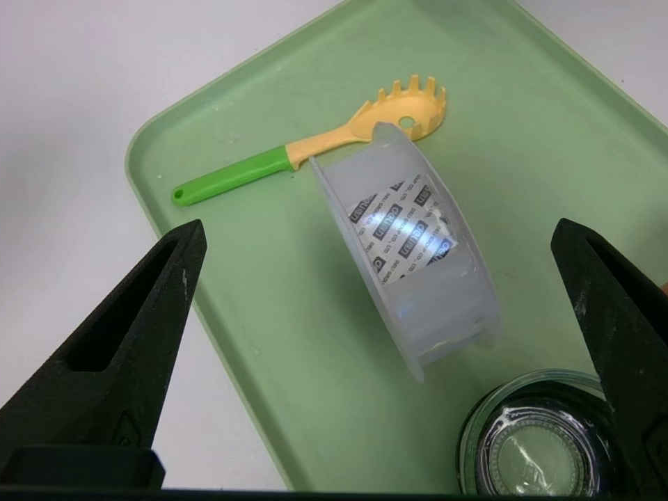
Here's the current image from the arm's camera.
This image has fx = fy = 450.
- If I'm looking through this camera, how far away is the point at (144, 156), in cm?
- 30.1 centimetres
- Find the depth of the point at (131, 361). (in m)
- 0.078 metres
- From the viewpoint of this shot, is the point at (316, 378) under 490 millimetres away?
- yes
